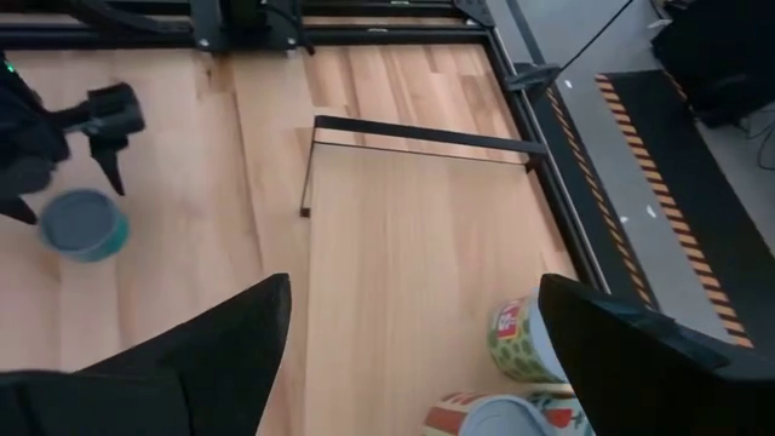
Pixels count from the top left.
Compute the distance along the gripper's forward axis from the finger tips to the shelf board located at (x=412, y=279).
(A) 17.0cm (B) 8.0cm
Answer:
A
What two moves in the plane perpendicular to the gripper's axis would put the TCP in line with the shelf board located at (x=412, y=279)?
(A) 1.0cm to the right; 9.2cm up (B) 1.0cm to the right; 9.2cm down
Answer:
B
